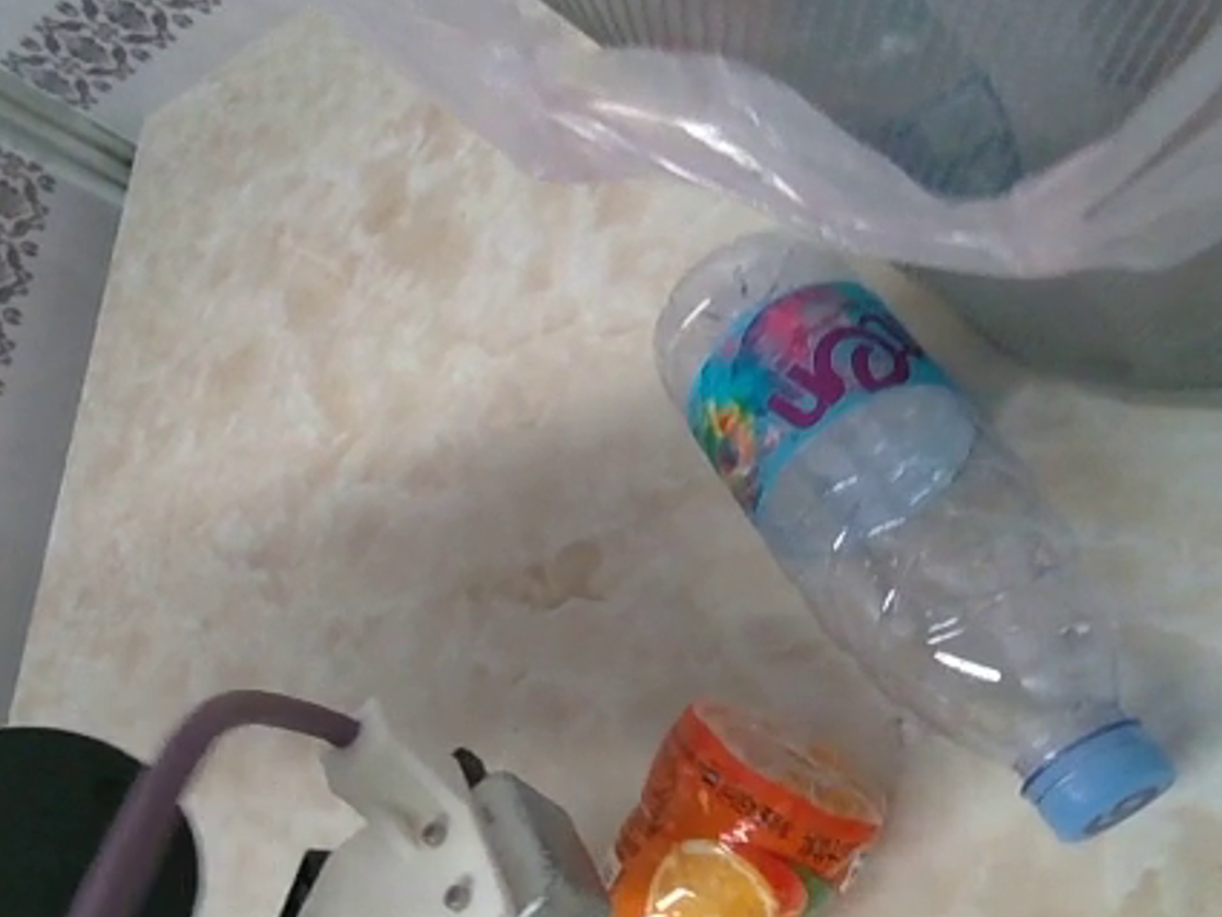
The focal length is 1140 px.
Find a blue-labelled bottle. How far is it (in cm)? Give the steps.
Pixel: (895, 481)
Edges: (715, 251), (1116, 822)
Size in pixels = sqrt((1116 - 715)^2 + (822 - 251)^2) = 698 px
True size ≈ 19.6 cm
Depth = focal length * true size / size in pixels = 1140 * 19.6 / 698 = 32.0 cm
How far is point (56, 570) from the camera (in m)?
0.80
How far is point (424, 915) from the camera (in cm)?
25.0
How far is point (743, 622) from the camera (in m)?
0.39
